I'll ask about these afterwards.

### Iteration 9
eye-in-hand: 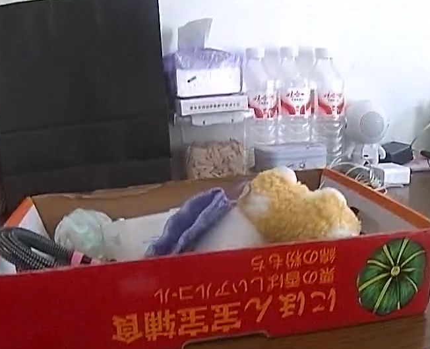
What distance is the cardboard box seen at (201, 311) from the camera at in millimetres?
approx. 312 millimetres
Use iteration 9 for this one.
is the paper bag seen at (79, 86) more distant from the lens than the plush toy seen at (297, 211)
yes
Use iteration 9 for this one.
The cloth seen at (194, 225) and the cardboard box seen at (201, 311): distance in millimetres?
approx. 72 millimetres

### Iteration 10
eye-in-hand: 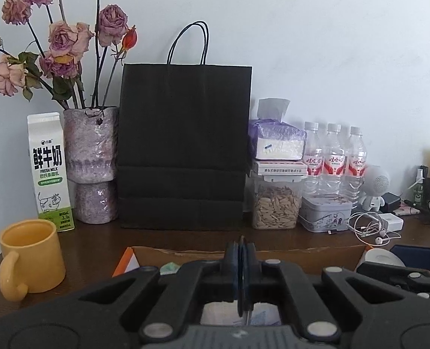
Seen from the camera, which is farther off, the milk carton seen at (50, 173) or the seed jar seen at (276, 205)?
the seed jar
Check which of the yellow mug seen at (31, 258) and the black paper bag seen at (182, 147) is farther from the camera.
the black paper bag
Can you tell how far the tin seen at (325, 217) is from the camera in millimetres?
approx. 553 millimetres
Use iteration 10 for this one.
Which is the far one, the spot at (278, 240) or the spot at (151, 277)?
the spot at (278, 240)
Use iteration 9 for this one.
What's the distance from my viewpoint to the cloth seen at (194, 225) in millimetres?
approx. 361 millimetres
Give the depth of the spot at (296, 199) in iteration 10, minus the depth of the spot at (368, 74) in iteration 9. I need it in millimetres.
-339 millimetres
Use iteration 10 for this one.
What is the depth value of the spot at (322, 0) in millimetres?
approx. 569 millimetres
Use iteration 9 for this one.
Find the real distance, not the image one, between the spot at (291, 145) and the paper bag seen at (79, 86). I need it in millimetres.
approx. 339 millimetres
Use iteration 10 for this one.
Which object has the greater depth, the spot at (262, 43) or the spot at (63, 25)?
the spot at (262, 43)
